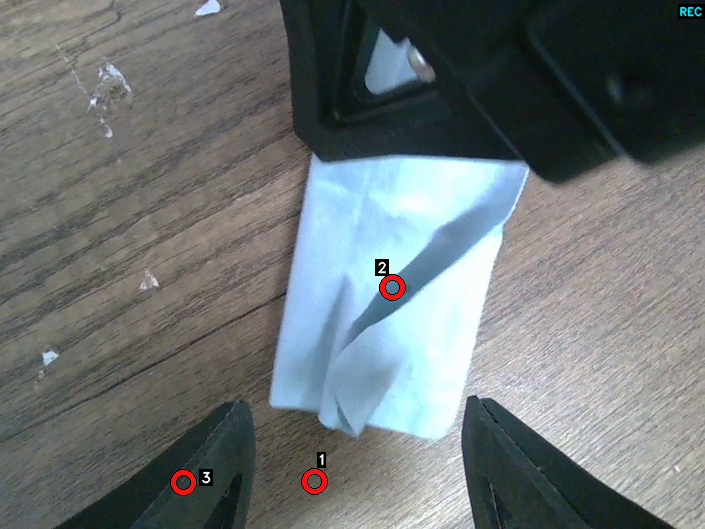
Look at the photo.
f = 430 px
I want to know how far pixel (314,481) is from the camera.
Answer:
Approximately 126 mm.
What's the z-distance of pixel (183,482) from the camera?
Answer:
Estimated at 60 mm.
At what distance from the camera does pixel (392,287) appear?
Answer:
Roughly 130 mm from the viewpoint.
